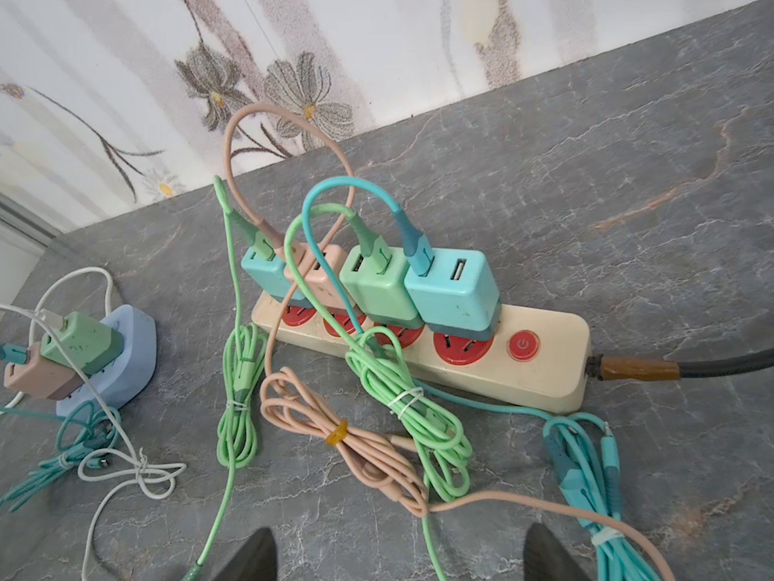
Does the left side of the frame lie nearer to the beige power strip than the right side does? no
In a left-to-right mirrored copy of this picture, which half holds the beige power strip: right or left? left
